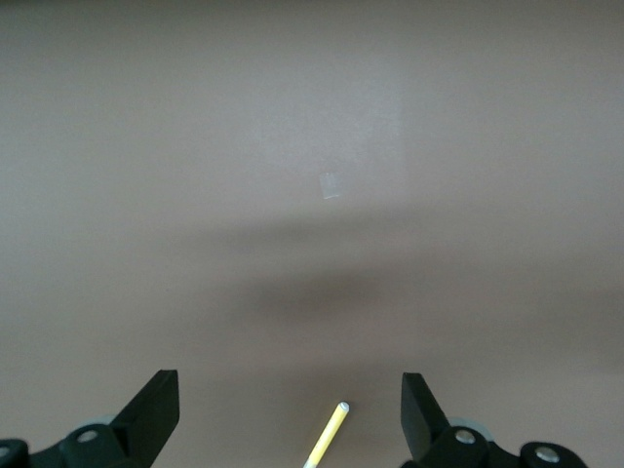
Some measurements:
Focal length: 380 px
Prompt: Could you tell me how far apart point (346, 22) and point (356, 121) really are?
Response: 11.1 cm

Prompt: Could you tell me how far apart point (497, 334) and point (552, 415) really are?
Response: 14.6 cm

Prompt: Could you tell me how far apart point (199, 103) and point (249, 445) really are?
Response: 45.9 cm

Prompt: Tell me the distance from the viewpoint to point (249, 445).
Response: Its depth is about 52.6 cm.

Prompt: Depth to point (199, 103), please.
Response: Roughly 44.9 cm.

